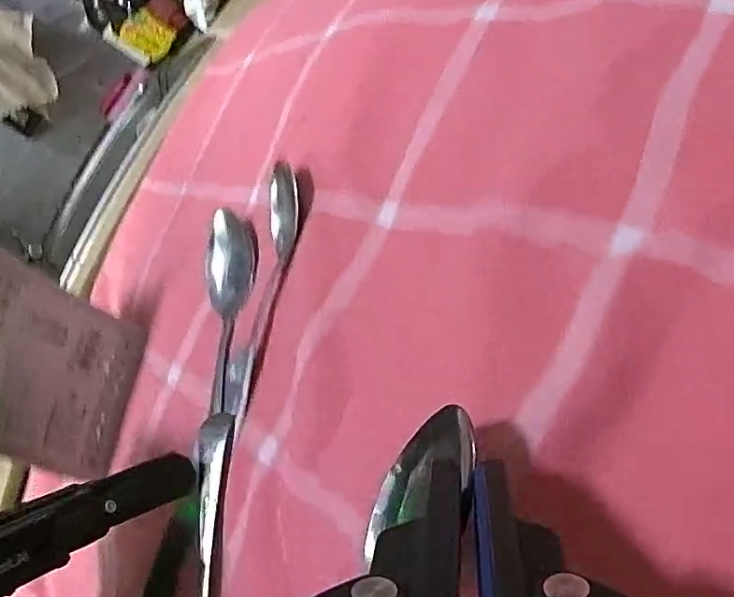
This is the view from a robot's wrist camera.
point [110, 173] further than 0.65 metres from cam yes
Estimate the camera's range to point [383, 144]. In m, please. 0.236 metres
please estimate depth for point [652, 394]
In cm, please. 11.7 centimetres
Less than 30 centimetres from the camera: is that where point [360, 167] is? yes
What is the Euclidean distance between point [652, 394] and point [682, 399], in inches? 0.3 inches
